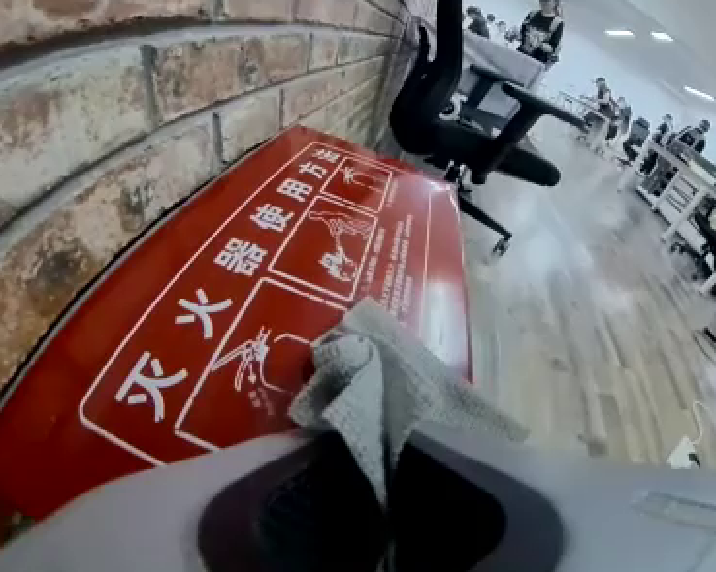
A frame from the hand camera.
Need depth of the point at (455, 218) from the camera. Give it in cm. 24.8 cm
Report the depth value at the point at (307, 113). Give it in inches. 14.5 in
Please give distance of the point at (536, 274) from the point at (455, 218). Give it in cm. 116.5 cm
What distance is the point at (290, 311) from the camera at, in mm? 138 mm
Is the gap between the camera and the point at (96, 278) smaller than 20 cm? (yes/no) yes
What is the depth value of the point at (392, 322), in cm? 14.4 cm
